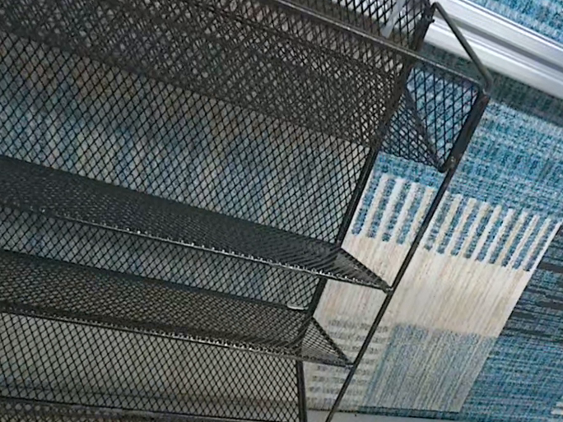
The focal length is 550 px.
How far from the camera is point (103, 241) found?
0.47 m

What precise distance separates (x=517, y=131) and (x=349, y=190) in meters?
0.15

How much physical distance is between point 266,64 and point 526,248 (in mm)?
313

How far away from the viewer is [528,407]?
634mm

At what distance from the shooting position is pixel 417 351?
22.56 inches

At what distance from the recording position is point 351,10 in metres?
0.37

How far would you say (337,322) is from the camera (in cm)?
54.4

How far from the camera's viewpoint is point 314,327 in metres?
0.47

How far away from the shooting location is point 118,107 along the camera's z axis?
43.8 centimetres

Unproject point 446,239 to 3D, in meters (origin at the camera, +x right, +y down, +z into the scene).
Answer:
(0.158, 0.025, 0.511)

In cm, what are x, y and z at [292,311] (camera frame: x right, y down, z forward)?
(1.2, 8.3, 48.6)

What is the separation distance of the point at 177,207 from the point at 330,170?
0.13 metres

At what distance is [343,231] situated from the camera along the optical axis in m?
0.45

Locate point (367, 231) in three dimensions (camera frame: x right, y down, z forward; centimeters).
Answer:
(8.0, 1.8, 50.3)

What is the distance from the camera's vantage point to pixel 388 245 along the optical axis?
0.51m
